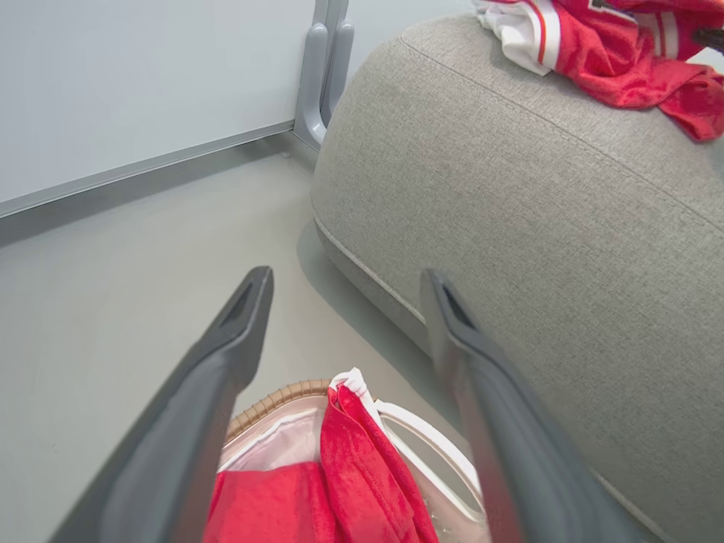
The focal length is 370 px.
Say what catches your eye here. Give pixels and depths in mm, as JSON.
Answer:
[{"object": "garment", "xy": [305, 498], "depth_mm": 245}, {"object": "baseboard", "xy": [81, 185], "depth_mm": 429}]

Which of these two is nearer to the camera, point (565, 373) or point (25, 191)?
point (565, 373)

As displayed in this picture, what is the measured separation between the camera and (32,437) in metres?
0.312

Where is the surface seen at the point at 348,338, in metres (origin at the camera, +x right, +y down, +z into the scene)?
(-0.018, 0.086, 0.482)

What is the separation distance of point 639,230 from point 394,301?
8.76 inches

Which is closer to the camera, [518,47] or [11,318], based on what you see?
[518,47]

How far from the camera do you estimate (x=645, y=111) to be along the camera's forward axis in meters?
0.273

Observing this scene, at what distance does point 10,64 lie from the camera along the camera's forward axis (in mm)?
299

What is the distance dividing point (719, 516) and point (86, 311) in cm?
61.4

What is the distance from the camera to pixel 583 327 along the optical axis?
28.0cm

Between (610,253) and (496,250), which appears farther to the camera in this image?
(496,250)

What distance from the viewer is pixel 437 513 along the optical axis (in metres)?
0.282

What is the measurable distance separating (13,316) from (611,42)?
614mm

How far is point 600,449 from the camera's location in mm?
314

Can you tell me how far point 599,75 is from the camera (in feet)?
0.895

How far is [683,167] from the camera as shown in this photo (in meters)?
0.250

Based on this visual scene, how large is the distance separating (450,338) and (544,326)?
25.1 cm

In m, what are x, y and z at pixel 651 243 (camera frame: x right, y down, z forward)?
(0.188, -0.018, 0.246)
